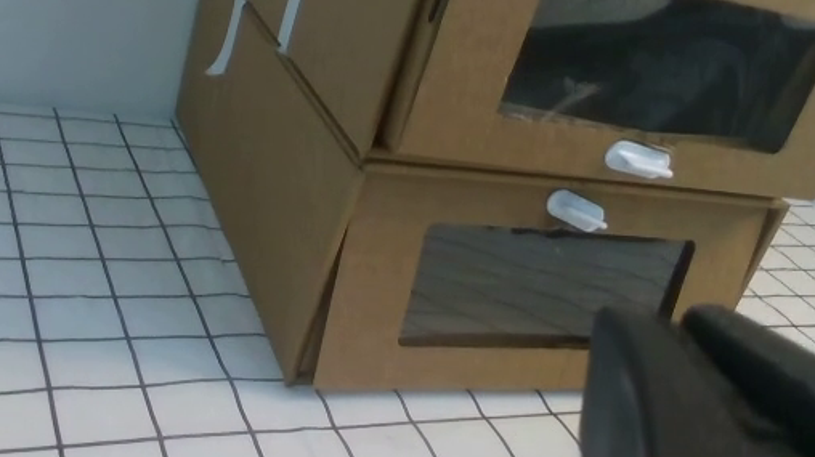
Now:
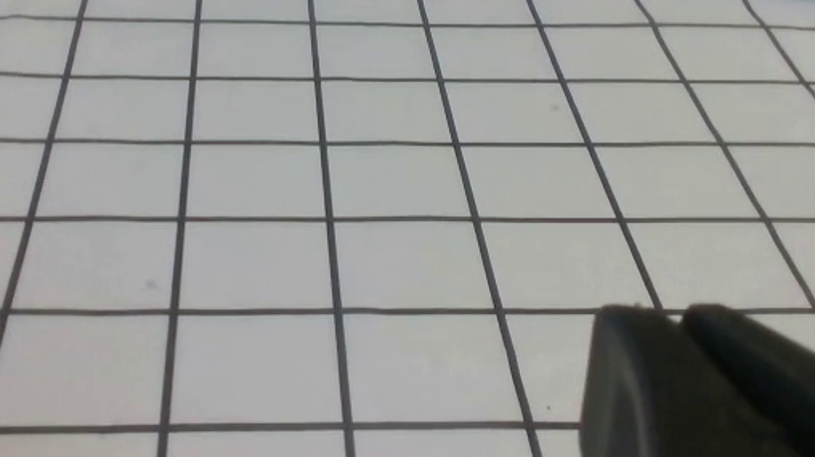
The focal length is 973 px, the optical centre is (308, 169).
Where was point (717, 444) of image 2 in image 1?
on the gripper
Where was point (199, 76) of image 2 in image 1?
out of view
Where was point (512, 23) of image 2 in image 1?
[35, 445]
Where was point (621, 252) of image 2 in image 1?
out of view
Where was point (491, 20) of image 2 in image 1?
[16, 442]
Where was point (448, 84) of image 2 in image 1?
out of view
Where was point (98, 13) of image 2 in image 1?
out of view
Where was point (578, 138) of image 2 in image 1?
out of view
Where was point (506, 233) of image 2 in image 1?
out of view
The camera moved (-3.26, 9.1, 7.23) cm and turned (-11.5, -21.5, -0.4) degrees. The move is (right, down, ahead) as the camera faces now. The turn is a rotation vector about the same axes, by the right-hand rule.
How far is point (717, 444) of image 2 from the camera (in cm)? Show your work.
Match in image 1: it moves with the camera, so can't triangulate
Depth ~ 8.3 cm
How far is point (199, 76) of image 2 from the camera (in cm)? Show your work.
Match in image 1: out of view, so can't triangulate
Depth ~ 36.9 cm
